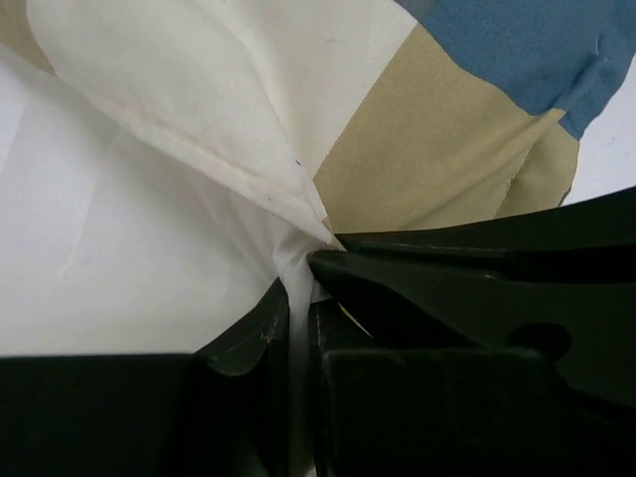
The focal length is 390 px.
Is it the spot at (x=356, y=380) or the spot at (x=149, y=343) that's closer to the camera?
Answer: It looks like the spot at (x=356, y=380) is nearer.
Check which of the spot at (x=427, y=313) and the spot at (x=53, y=456) is farther from the camera.
Answer: That would be the spot at (x=427, y=313).
If you measured from the camera, how much farther would the spot at (x=182, y=142) be than the spot at (x=301, y=238)?
Answer: Depth difference is 3.1 centimeters.
I'm wondering how far the spot at (x=301, y=238) is from the spot at (x=67, y=303).
Answer: Somewhere around 12.8 centimeters.
Quick one: depth of the spot at (x=67, y=303)?
Answer: Close to 18.4 centimeters.
What is the direct line distance between the spot at (x=427, y=313) and the spot at (x=53, y=456)?
Answer: Around 6.4 centimeters, point to point.
